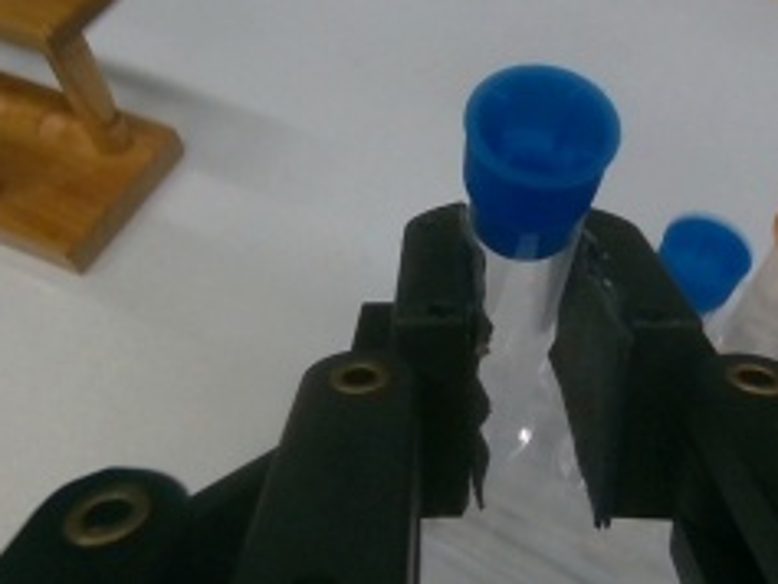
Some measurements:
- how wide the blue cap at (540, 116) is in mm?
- Approx. 14 millimetres.
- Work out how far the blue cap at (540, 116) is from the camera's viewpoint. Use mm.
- Approx. 70 millimetres.
